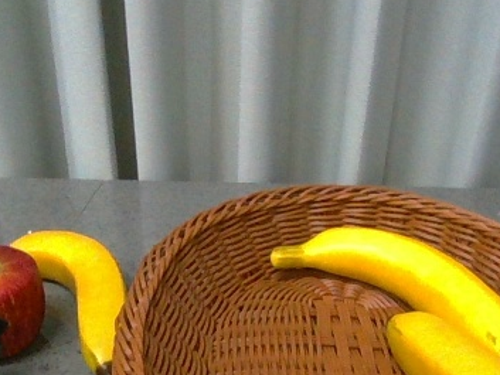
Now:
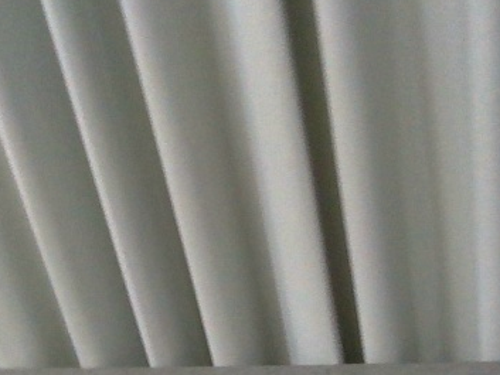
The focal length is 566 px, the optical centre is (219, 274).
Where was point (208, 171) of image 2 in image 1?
out of view
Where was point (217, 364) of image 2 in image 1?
out of view
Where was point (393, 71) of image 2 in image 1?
out of view
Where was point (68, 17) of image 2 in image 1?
out of view
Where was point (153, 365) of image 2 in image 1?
out of view
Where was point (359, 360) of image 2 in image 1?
[133, 182]
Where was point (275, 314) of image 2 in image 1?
[56, 131]
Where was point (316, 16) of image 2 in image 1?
out of view
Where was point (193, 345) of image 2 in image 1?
out of view
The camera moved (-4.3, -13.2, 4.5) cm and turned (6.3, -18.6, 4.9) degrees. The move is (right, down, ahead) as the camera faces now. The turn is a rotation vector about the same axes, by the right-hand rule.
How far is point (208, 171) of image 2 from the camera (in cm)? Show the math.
Match in image 1: out of view, so can't triangulate
Depth by eye ≈ 58.4 cm
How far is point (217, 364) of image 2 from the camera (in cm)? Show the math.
Match in image 1: out of view, so can't triangulate
Depth by eye ≈ 66.6 cm
